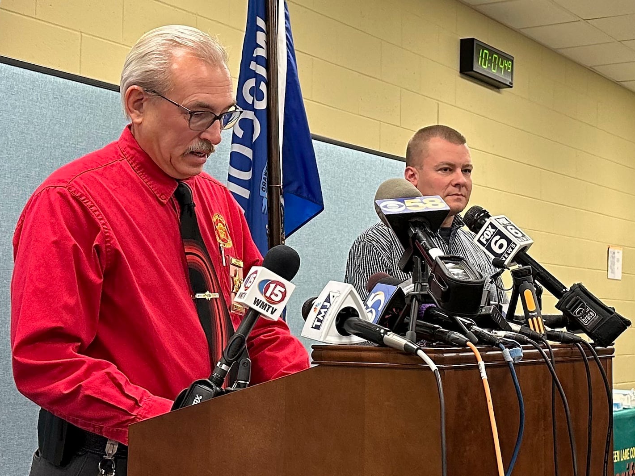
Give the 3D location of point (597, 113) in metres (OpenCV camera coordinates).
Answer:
(1.98, -0.88, 6.05)

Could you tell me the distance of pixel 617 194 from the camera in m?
6.27

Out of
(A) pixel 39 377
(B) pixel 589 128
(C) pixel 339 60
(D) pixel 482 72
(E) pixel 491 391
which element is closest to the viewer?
(E) pixel 491 391

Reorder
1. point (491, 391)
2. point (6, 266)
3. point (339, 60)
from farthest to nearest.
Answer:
1. point (339, 60)
2. point (6, 266)
3. point (491, 391)

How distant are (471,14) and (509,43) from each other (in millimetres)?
470

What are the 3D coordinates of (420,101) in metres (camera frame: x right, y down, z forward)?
(0.52, -0.70, 4.36)

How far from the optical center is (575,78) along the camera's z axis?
578 centimetres

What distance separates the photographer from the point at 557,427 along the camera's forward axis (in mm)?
1090

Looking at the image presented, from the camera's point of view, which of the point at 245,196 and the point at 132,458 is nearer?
the point at 132,458

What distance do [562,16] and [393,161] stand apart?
174cm

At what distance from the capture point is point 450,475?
907 millimetres

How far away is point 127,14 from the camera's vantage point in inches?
114

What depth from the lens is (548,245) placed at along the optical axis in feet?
17.8

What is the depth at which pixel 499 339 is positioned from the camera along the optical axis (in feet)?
3.34

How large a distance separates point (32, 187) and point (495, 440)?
176cm

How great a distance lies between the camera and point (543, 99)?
544 centimetres

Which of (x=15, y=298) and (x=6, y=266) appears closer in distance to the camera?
(x=15, y=298)

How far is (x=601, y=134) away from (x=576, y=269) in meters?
1.06

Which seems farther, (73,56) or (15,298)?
(73,56)

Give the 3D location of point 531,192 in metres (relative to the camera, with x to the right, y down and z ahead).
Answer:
(1.31, -0.28, 5.27)

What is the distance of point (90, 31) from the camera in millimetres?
2755

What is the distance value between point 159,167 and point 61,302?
14.8 inches

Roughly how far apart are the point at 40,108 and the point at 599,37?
3.87m
